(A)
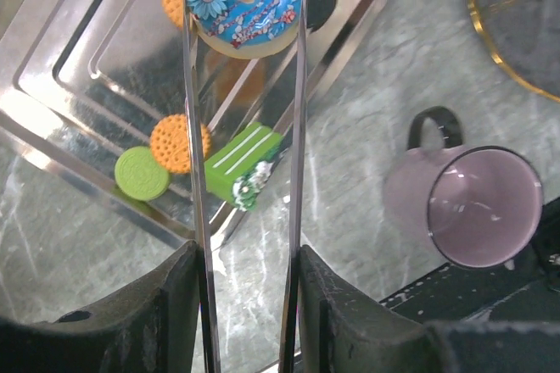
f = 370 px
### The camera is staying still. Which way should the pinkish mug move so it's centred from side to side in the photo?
Left.

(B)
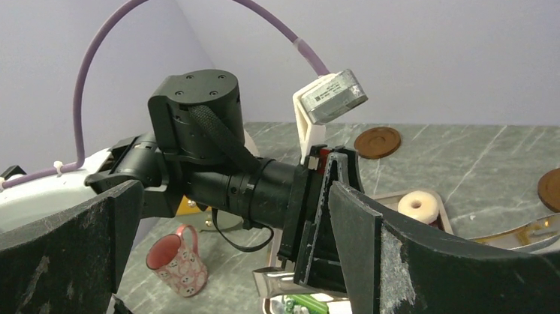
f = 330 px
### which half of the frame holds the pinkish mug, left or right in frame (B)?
Left.

